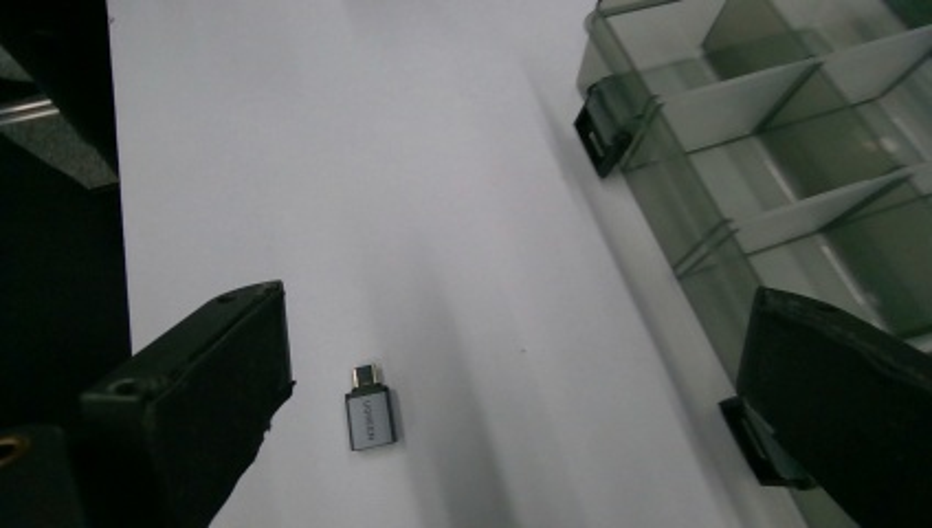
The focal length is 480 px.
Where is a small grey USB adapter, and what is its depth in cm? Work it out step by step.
Location: (370, 419)
Endpoints: (364, 365), (373, 444)
Apparent size = √((373 - 364)² + (444 - 365)²) = 80 px
Physical size ≈ 2.6 cm
Depth = focal length × physical size / apparent size = 480 × 2.6 / 80 = 15.6 cm
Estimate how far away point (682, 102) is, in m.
0.161
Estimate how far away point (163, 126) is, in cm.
20.5
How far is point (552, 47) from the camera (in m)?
0.223
